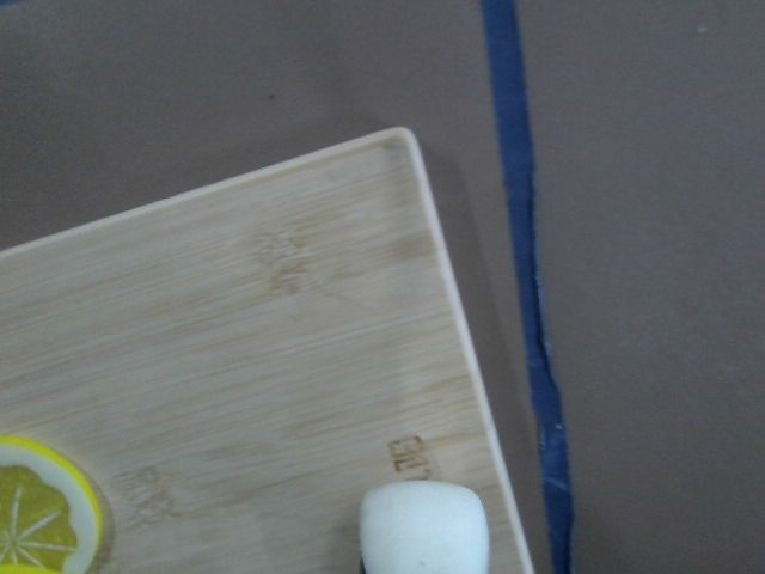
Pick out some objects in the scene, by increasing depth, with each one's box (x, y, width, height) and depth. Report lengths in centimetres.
- wooden tray: [0, 129, 531, 445], 16.1 cm
- yellow lemon slice: [0, 436, 103, 138], 16.8 cm

